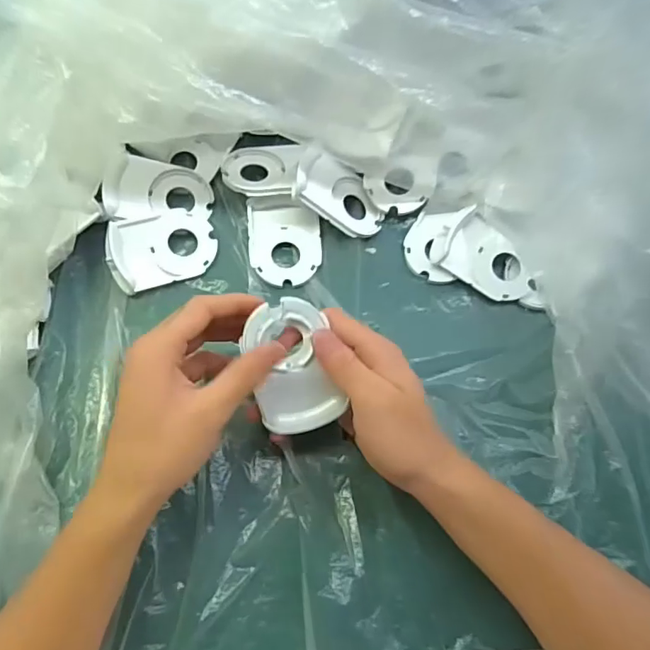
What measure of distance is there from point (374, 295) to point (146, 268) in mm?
178

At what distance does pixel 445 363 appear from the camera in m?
0.374

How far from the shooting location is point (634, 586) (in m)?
0.286

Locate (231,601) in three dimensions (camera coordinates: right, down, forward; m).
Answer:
(-0.059, 0.174, 0.294)

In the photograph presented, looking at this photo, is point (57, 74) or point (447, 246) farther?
point (447, 246)

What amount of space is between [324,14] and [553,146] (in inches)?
7.96

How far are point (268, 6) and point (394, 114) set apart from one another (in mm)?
121

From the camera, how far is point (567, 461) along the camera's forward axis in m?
0.338

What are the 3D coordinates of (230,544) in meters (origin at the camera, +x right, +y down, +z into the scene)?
(-0.062, 0.144, 0.308)

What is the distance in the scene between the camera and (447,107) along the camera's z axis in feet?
1.476

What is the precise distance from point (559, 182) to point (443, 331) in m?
0.149

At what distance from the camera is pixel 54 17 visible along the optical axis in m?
0.317

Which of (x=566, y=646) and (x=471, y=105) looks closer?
(x=566, y=646)

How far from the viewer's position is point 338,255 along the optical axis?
0.400 meters

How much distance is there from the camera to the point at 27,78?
297 millimetres

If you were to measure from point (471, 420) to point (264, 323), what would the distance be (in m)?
0.172

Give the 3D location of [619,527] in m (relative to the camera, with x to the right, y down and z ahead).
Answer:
(0.199, 0.138, 0.338)

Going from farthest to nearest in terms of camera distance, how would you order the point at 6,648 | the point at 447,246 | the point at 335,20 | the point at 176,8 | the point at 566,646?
the point at 447,246
the point at 335,20
the point at 176,8
the point at 566,646
the point at 6,648

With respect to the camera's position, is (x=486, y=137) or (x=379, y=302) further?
(x=486, y=137)

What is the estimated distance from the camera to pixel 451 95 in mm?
446

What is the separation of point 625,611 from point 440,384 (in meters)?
0.168

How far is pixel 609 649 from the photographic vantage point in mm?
271

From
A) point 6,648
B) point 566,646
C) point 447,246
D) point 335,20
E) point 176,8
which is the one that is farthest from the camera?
point 447,246
